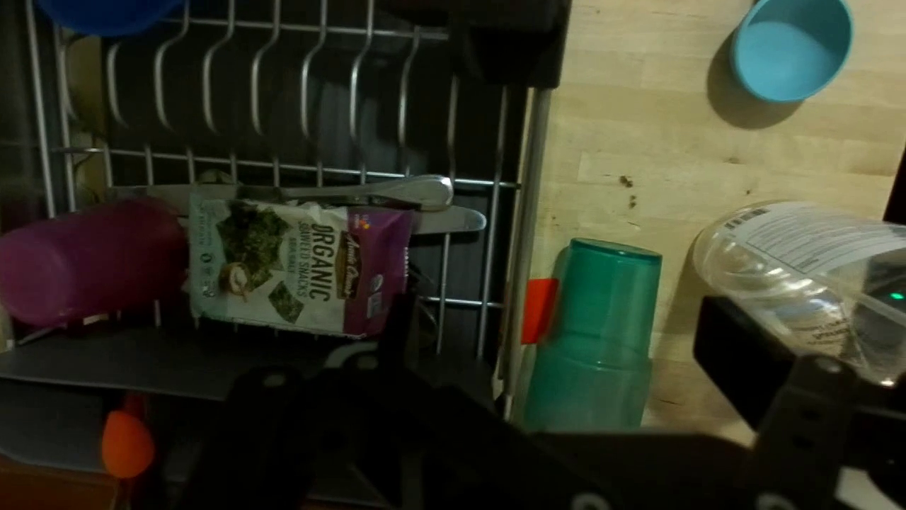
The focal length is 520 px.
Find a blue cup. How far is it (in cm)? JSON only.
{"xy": [794, 32], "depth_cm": 35.0}
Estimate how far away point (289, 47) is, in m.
0.338
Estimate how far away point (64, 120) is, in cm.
35.4
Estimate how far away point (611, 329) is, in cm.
35.4
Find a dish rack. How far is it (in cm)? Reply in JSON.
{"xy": [278, 93], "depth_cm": 34.5}
